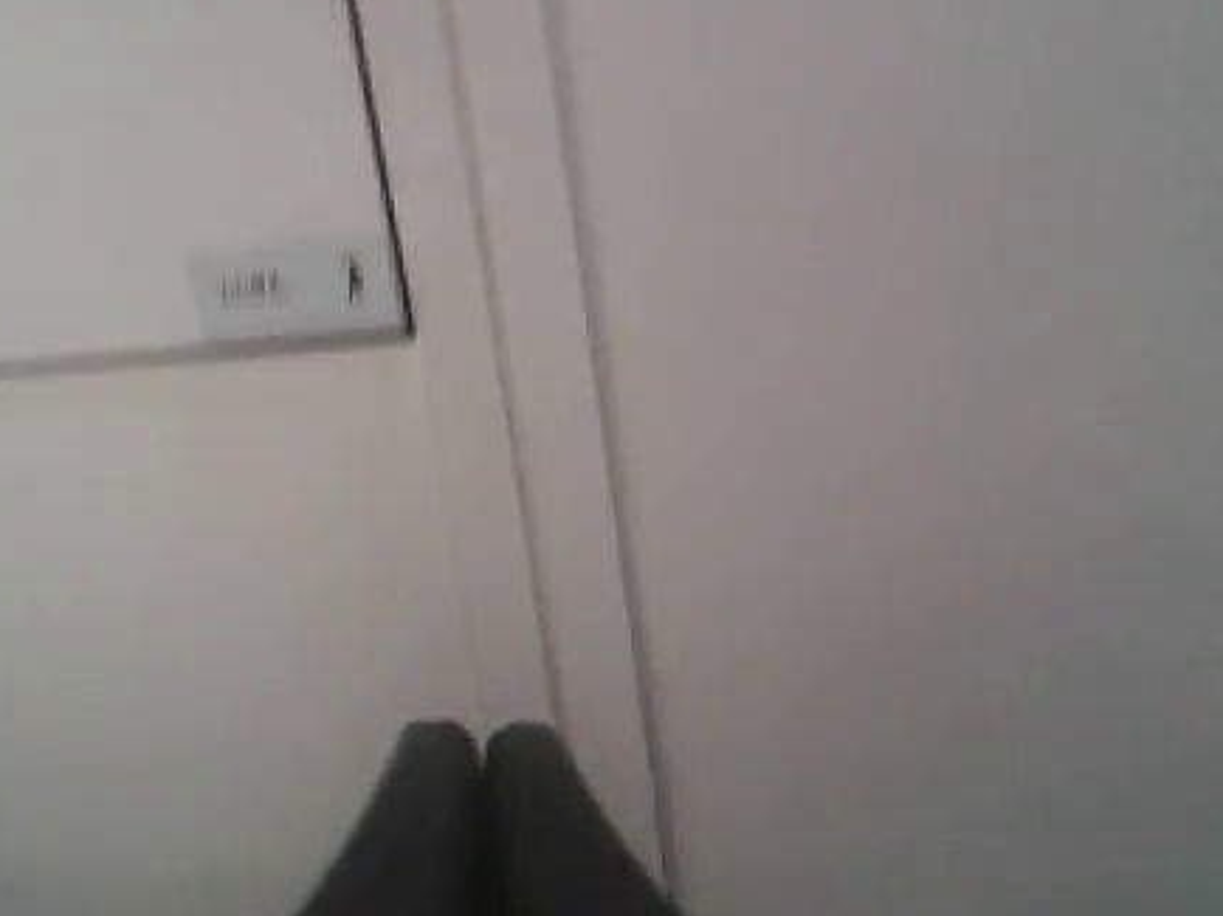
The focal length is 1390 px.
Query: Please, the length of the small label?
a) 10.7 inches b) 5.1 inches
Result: b
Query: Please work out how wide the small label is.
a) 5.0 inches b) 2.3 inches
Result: b
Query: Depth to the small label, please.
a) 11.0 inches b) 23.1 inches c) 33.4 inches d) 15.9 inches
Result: c
